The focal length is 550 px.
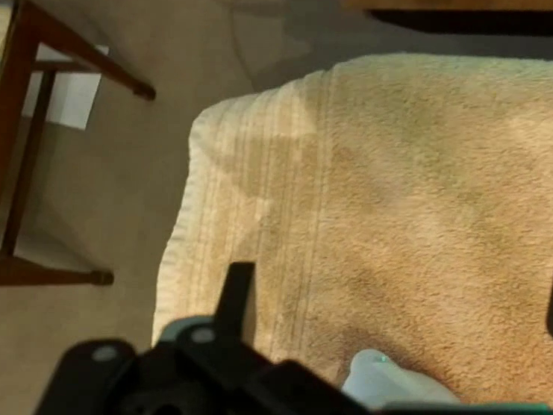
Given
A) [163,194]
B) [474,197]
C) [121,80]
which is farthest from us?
[163,194]

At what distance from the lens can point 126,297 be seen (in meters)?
1.270

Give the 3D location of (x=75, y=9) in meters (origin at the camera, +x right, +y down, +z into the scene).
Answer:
(-0.516, -0.510, 1.451)

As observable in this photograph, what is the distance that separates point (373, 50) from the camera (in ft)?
3.784

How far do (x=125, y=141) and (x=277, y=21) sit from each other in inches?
17.86

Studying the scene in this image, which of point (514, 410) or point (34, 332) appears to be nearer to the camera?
point (514, 410)

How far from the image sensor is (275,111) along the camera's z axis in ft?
1.264

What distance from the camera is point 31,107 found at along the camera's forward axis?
139.3cm

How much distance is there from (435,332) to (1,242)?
125.8 centimetres

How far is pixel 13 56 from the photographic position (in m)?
0.941

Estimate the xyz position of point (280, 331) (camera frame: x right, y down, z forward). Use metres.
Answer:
(0.003, 0.082, 0.359)

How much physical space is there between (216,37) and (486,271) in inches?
43.18

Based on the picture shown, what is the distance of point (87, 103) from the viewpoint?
4.516ft

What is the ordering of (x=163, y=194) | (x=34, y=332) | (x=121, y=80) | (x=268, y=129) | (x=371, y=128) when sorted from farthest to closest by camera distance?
(x=34, y=332)
(x=163, y=194)
(x=121, y=80)
(x=268, y=129)
(x=371, y=128)

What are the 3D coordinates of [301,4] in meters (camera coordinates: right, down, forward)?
(0.056, -0.455, 1.239)

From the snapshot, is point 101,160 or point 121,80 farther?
point 101,160

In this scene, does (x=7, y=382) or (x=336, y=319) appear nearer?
(x=336, y=319)

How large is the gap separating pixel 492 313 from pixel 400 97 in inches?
5.83

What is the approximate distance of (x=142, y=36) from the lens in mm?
1364

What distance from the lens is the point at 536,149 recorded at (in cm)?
32.8

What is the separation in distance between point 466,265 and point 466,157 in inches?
2.68

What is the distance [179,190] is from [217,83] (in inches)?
10.22

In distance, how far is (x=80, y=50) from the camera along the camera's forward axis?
106.2 centimetres
